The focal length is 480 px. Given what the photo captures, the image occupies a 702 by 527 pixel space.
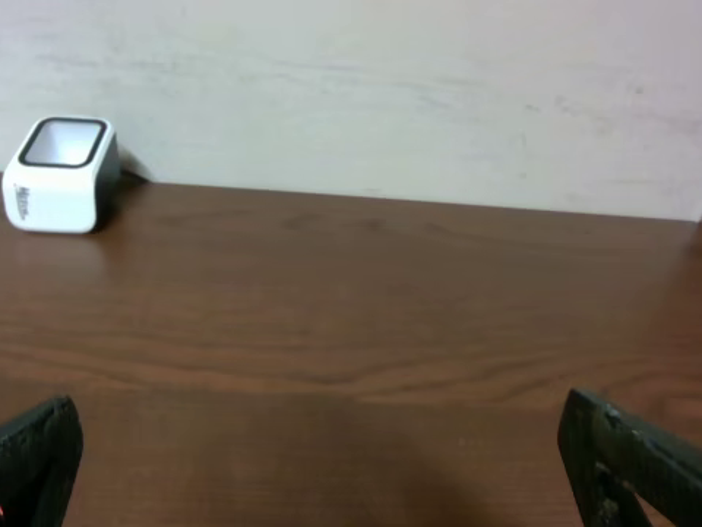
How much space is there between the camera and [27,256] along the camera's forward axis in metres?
0.407

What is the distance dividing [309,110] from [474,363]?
13.49 inches

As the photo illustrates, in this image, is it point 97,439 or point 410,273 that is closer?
point 97,439

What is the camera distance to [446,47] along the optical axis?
0.524 meters

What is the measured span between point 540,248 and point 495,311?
6.02 inches

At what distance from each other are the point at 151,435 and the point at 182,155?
38.2cm

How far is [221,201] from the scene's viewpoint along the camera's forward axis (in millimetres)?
550

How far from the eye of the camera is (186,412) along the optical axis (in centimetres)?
28.9

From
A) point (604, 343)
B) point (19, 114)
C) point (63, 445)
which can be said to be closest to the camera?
point (63, 445)

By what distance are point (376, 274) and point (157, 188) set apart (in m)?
0.299

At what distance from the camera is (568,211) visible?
0.639 metres

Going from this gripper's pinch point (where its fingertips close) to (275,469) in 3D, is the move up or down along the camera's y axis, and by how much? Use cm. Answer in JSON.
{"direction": "down", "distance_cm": 8.1}

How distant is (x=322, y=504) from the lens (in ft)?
0.822

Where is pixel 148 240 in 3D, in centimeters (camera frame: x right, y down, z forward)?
(-20.2, -2.3, 45.7)

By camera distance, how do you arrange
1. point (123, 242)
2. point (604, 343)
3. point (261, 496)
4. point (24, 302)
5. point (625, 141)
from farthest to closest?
point (625, 141) → point (123, 242) → point (604, 343) → point (24, 302) → point (261, 496)

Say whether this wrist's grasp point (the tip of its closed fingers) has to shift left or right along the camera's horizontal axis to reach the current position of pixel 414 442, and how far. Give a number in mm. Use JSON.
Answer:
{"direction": "right", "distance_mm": 46}

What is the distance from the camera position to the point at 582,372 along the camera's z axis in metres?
0.366

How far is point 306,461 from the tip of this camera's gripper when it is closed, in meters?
0.194

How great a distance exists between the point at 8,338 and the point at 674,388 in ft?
1.592

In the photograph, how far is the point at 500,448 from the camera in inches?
11.70

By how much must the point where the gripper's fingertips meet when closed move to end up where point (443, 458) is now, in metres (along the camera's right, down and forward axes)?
(0.062, 0.081, 0.191)

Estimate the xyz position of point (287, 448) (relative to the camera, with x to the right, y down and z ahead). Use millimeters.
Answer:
(-38, 109, 276)

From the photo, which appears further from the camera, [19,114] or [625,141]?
[625,141]

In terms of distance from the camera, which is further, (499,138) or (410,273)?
(499,138)

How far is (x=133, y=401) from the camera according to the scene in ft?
0.951

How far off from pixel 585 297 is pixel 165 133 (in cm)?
48.3

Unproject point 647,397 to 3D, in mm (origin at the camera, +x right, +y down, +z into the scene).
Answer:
(208, 95, 352)
